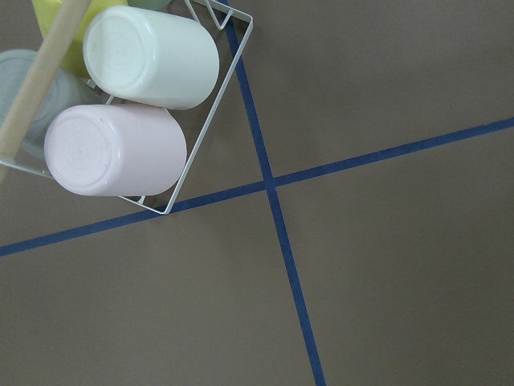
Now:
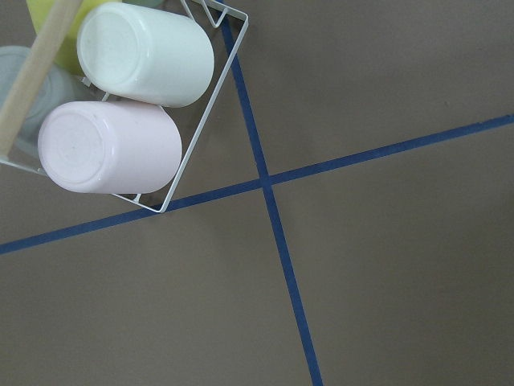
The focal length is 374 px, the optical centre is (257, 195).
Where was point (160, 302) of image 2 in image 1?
[164, 303]
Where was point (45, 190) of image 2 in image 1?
[50, 191]
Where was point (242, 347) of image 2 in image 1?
[246, 349]
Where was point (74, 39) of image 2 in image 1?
[80, 42]
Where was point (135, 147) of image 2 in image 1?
[140, 150]
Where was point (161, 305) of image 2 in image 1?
[165, 307]
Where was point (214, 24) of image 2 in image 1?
[219, 26]
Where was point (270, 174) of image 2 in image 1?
[274, 175]
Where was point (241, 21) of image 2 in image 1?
[245, 23]
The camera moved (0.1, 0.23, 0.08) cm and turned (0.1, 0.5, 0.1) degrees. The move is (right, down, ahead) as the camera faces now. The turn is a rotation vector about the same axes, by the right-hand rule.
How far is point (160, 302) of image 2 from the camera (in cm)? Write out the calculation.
Same point in image 1: (164, 303)
Lens distortion: small
Corrected for the turn = (164, 303) rotated by (-0.1, -0.5, -0.1) degrees = (161, 304)
Parallax in y = 304 - 302 = 2 px, too small to triangulate
Depth by eye ~ 38.4 cm
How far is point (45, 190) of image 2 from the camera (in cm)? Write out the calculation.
Same point in image 1: (50, 191)
Lens distortion: small
Corrected for the turn = (50, 191) rotated by (-0.1, -0.5, -0.1) degrees = (46, 192)
Parallax in y = 192 - 190 = 2 px, too small to triangulate
Depth by eye ~ 39.5 cm
